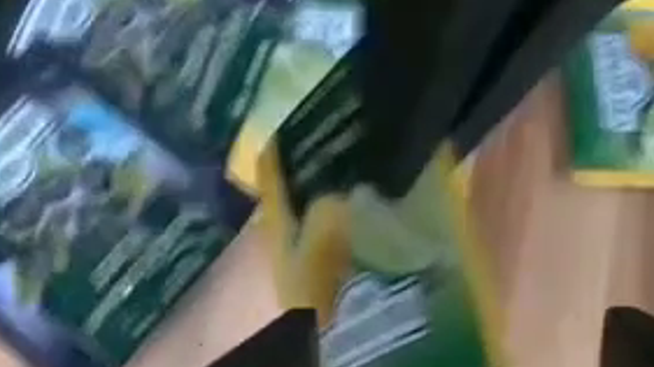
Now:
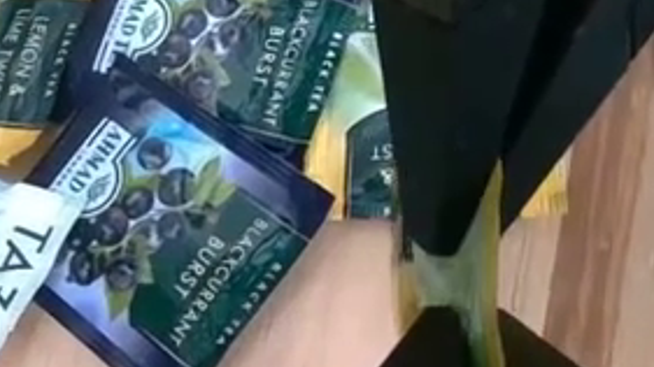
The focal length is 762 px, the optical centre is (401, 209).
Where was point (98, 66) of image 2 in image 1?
[14, 45]
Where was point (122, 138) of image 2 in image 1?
[39, 122]
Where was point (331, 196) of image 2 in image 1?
[254, 199]
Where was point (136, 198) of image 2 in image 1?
[53, 185]
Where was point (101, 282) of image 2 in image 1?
[10, 268]
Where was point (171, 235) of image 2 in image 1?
[90, 225]
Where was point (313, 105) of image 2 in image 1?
[237, 111]
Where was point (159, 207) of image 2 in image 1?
[79, 195]
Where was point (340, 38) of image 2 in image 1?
[268, 48]
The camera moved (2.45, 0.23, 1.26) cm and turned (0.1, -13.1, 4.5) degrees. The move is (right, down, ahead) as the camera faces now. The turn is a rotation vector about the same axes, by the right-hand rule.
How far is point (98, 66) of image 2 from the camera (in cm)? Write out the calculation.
In image 1: (14, 45)
Lens distortion: small
Corrected for the turn = (14, 45) rotated by (-0.1, 13.1, -4.5) degrees = (203, 82)
Shift in x = 203 - 98 = 105 px
Pixels from centre = 203 - 401 = -198 px
Depth = (focal length * move right - pixels from centre * move ahead) / shift = (762 * 2.45 - (-198) * 1.26) / 105 = (1866.9 - (-249.48)) / 105 = 2116.38 / 105 = 20.2 cm
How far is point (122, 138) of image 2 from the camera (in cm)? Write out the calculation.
In image 1: (39, 122)
Lens distortion: small
Corrected for the turn = (39, 122) rotated by (-0.1, 13.1, -4.5) degrees = (230, 150)
Shift in x = 230 - 122 = 108 px
Pixels from centre = 230 - 401 = -171 px
Depth = (focal length * move right - pixels from centre * move ahead) / shift = (762 * 2.45 - (-171) * 1.26) / 108 = (1866.9 - (-215.46)) / 108 = 2082.36 / 108 = 19.3 cm
